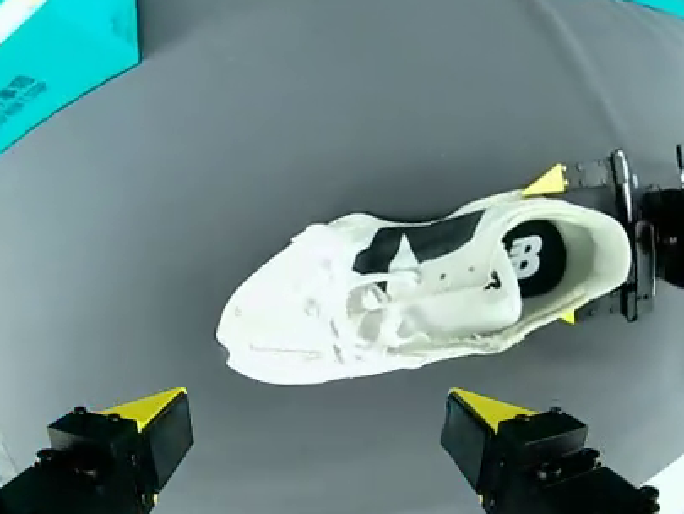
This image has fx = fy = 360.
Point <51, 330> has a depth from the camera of 29.9 cm.
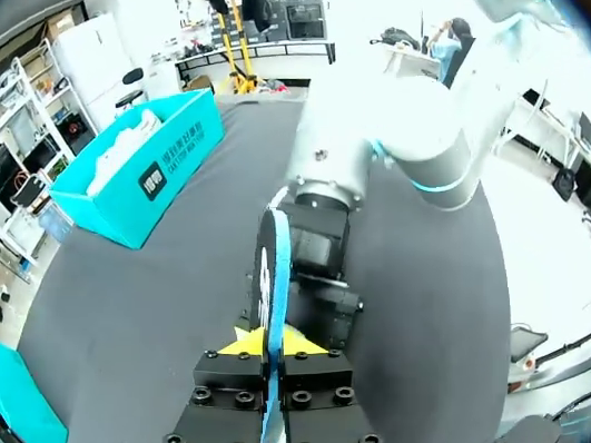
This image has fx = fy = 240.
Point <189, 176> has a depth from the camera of 46.5 cm.
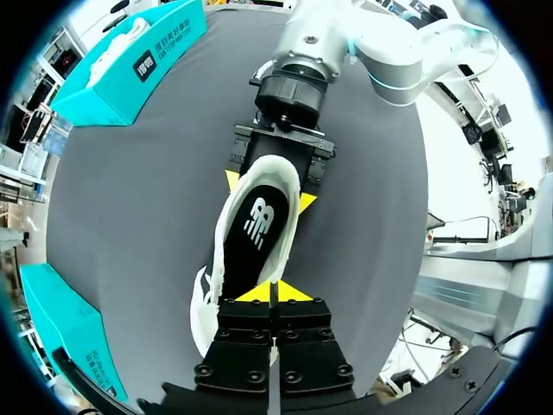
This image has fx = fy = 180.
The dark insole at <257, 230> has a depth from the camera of 22.4 cm.
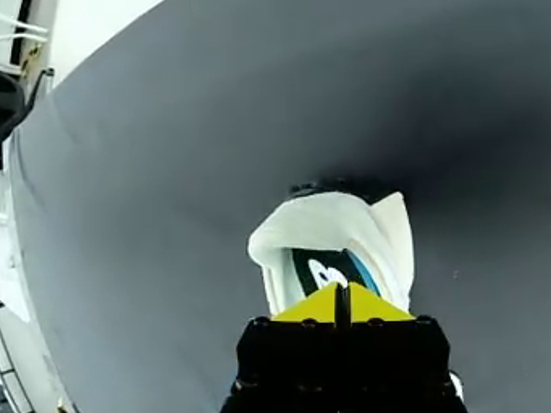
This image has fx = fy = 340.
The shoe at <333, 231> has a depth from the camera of 16.8 cm.
